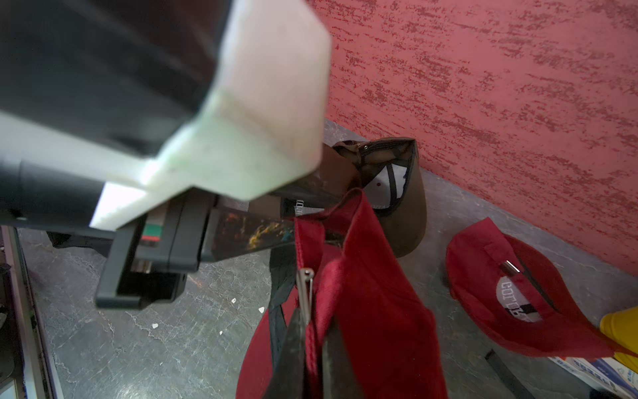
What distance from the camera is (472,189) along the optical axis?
51.5 centimetres

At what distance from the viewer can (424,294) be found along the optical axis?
0.375 m

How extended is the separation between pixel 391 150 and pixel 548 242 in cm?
34.8

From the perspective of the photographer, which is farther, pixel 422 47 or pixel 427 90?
pixel 427 90

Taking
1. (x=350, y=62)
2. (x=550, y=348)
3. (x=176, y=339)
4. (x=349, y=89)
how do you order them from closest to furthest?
1. (x=550, y=348)
2. (x=176, y=339)
3. (x=350, y=62)
4. (x=349, y=89)

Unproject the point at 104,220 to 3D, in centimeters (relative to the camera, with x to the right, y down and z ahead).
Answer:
(-8.5, 1.0, 9.1)

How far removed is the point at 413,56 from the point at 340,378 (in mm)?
538

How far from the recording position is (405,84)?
49.7cm

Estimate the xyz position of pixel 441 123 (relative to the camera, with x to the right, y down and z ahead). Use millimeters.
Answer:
(276, -145, 488)

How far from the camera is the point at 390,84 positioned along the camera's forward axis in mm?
522

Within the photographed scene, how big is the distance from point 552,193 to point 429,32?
1.173ft

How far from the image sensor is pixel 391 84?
1.706 ft

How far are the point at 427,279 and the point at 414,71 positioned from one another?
0.388m

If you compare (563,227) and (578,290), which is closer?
(578,290)

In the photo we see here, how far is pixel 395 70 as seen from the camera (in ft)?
1.625

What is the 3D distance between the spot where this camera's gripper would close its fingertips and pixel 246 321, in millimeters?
302

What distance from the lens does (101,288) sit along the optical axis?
81mm

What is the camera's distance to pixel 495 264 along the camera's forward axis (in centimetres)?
36.8

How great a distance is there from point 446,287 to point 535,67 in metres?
0.351

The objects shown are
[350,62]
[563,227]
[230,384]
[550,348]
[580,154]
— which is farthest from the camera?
[350,62]

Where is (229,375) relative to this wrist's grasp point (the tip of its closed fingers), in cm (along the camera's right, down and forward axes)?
(-11.8, 17.8, 21.0)

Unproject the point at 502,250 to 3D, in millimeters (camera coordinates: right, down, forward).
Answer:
(299, 82, 357)

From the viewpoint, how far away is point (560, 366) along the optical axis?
315 millimetres

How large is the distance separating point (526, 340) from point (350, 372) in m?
0.352

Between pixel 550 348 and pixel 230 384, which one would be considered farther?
pixel 230 384

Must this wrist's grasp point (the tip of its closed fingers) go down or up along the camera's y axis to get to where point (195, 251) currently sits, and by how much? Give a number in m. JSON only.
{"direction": "up", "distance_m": 0.030}

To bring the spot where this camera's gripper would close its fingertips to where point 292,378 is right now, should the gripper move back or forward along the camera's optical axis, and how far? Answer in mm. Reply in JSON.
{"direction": "back", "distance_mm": 36}
